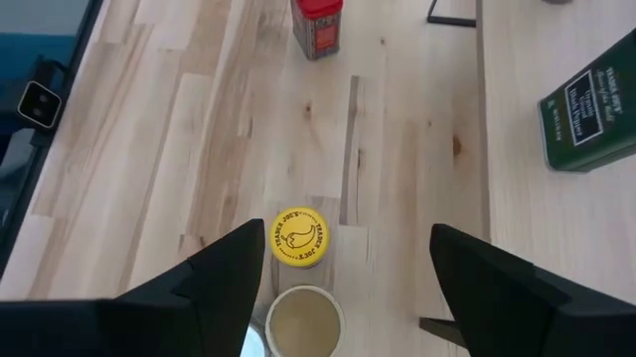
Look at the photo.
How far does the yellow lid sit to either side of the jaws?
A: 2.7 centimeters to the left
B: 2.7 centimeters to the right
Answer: A
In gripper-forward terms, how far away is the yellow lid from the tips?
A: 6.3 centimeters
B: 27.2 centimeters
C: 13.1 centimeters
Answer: C
